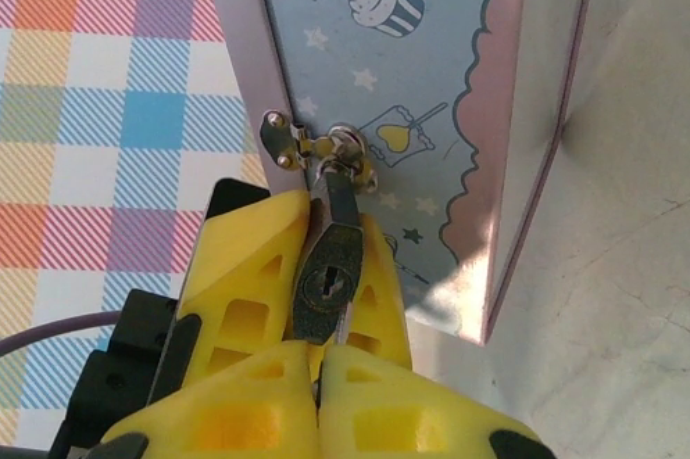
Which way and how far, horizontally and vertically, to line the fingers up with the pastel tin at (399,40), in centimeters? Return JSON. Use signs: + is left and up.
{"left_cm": -1.8, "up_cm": 4.4}

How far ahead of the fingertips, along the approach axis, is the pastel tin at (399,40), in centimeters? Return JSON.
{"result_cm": 5.3}

